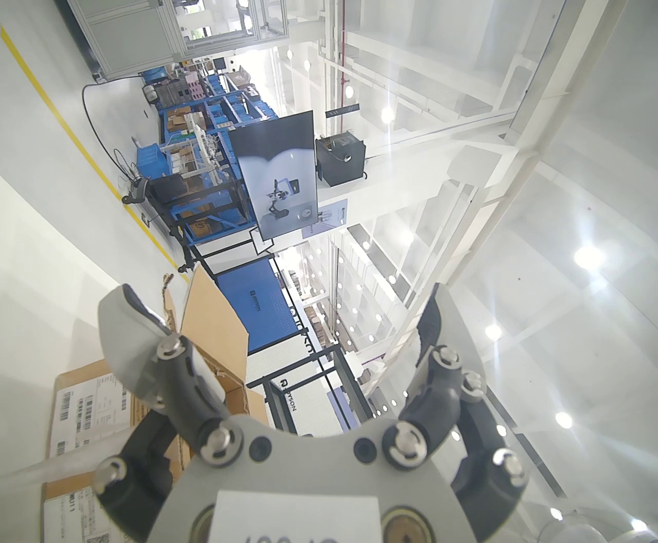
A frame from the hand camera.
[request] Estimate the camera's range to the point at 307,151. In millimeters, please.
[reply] 2609 millimeters, roughly.
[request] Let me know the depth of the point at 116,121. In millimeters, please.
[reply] It's roughly 2323 millimeters from the lens.
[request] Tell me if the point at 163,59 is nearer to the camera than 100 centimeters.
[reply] no
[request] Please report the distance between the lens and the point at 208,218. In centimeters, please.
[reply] Roughly 305.7 centimeters.
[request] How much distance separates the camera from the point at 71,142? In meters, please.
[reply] Looks like 1.497 meters.
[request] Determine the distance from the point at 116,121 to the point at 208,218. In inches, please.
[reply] Approximately 51.1 inches.
